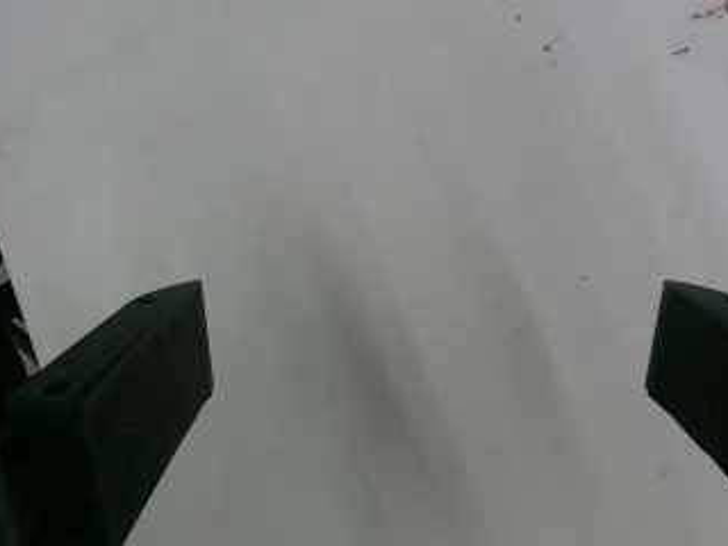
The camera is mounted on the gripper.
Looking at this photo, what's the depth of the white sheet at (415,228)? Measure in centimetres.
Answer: Maybe 15.4 centimetres.
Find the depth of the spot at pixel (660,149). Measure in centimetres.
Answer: 14.9 centimetres from the camera.
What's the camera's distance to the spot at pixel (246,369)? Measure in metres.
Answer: Around 0.156 metres.
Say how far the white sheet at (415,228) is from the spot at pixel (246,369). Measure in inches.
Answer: I'd say 2.7 inches.
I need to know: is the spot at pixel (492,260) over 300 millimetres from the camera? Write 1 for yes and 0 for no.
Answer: 0
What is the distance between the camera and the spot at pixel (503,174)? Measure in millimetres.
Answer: 153 millimetres or so.
